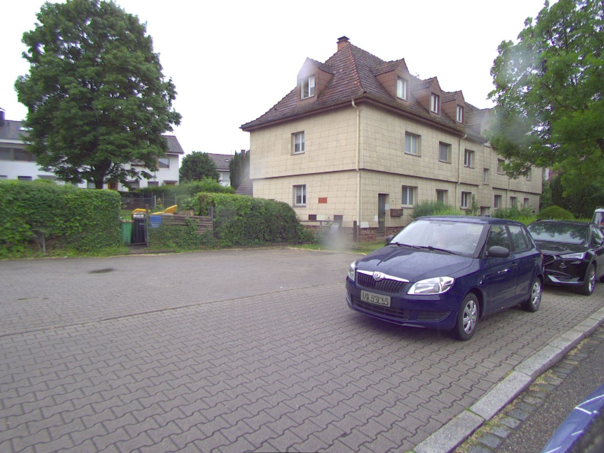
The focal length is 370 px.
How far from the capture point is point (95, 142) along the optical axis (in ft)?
91.7

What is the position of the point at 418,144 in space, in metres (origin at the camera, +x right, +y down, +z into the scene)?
(6.19, -4.22, 20.18)

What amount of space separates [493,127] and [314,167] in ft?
26.1

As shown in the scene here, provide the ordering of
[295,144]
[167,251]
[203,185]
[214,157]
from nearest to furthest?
[167,251]
[295,144]
[203,185]
[214,157]

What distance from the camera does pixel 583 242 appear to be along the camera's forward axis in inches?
324

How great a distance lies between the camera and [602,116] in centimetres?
1066

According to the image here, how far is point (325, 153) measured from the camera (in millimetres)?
17966

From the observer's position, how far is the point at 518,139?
43.1 feet

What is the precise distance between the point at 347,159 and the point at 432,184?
22.2ft

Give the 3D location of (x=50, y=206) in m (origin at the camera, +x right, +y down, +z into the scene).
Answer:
(-7.37, -0.56, 10.66)

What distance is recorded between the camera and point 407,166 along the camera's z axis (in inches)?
747

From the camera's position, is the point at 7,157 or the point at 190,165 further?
the point at 190,165

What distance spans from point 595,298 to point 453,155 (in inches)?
644

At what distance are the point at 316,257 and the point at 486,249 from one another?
784 cm

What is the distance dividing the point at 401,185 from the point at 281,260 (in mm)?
10056

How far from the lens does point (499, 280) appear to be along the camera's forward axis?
5.03 metres

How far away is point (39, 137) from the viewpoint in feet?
82.7

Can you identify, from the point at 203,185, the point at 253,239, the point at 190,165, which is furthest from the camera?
the point at 190,165

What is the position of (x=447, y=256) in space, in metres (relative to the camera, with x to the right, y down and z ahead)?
(1.81, 0.36, 4.75)

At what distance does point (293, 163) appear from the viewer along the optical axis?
19578 mm

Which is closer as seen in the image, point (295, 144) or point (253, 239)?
point (253, 239)

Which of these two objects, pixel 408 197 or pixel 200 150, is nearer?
pixel 408 197

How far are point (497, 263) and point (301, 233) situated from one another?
41.7ft
